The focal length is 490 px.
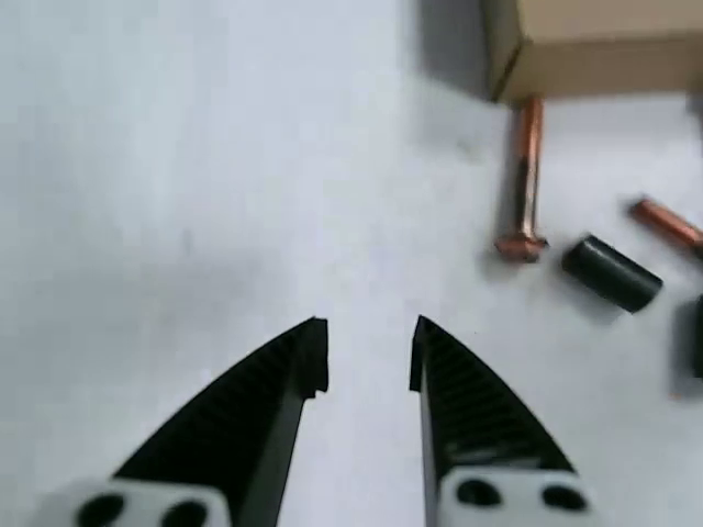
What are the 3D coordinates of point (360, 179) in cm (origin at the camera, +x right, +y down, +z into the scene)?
(0.4, -3.8, 21.9)

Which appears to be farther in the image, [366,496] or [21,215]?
[21,215]

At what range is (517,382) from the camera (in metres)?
0.197

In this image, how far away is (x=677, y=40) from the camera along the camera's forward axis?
0.584ft

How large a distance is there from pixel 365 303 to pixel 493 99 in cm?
10.8

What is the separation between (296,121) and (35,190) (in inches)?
4.95

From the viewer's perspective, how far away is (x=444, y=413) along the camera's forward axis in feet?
0.313

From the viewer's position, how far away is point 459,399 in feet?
0.328

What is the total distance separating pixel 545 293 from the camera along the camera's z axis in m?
0.202

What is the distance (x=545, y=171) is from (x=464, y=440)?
0.515 feet

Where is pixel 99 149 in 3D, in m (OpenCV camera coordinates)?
(-0.119, -0.054, 0.234)

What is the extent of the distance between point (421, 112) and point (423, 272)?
7.4 centimetres

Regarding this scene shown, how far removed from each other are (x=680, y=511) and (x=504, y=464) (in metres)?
0.154

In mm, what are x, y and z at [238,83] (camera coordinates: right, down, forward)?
(-54, -86, 236)

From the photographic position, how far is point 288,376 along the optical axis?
10.9 centimetres

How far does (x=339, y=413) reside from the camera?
201mm

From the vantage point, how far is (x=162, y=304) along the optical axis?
21.6 centimetres

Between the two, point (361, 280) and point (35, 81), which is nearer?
point (361, 280)

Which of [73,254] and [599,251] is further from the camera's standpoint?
[73,254]

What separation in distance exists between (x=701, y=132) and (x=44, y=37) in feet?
1.032

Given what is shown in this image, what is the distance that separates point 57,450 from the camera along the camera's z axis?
0.209m
